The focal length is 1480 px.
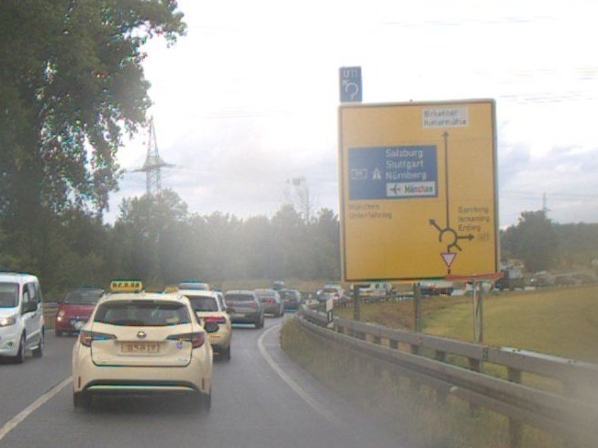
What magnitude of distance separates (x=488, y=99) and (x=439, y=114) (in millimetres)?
1292

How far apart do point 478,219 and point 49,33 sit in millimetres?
40800

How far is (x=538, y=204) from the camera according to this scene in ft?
127

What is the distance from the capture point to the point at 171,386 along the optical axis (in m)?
17.6

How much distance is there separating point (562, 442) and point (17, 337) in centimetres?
1787

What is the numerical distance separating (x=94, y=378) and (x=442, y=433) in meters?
4.78

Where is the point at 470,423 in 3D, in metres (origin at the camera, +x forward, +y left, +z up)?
(15.44, -1.76, -1.97)

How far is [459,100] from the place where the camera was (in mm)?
39038

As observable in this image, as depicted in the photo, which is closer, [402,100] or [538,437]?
[538,437]

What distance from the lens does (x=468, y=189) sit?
39036 millimetres

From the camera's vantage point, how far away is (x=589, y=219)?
38.6m

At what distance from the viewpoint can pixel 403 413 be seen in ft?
54.9

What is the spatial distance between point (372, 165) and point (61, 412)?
22127 mm

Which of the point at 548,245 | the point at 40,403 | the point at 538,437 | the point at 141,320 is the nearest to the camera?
the point at 538,437

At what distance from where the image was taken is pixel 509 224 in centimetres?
3881

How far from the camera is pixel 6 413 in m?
17.5

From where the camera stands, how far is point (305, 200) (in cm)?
3898

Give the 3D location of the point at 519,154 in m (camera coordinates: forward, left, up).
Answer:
(38.71, -5.62, 1.69)

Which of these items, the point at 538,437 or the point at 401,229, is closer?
the point at 538,437

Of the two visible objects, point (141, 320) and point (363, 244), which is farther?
point (363, 244)

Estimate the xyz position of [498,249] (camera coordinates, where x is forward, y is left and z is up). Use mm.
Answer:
(38960, -5148, -640)

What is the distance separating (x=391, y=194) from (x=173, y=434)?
24.1 meters

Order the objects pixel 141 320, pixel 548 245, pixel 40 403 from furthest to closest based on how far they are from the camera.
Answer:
pixel 548 245, pixel 40 403, pixel 141 320
